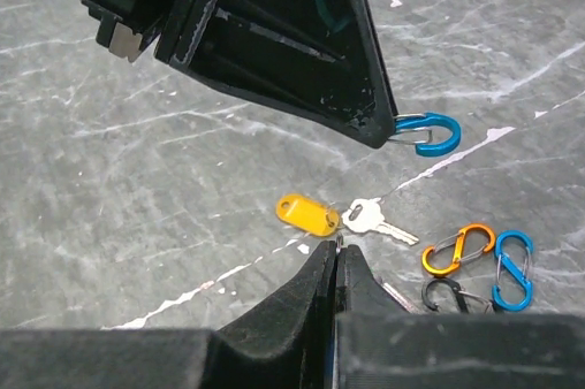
Judging by the image, how wide do you think the yellow tag is?
Answer: 22 millimeters
Depth to the yellow tag, please.
Answer: 319 millimeters
Report the depth value at the silver key at (363,218).
Answer: 312 millimeters
